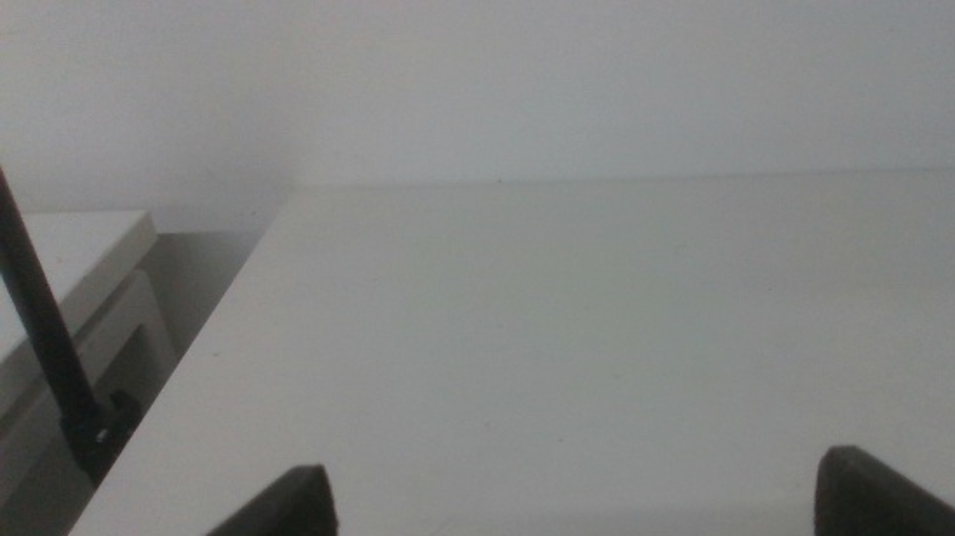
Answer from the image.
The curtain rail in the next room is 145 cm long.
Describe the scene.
A plain, empty white surface fills most of the view, with a pale wall behind it. On the left, a dark pole with a clamp-like base stands near another white piece of furniture. Two dark, blurry gripper tips show at the bottom edge.
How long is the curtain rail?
145 cm
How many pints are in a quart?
Two pints
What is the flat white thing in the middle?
It looks like a white tabletop with nothing on it.
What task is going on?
No clear task; the surface is empty.
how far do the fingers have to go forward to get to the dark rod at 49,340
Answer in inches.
10.8 inches
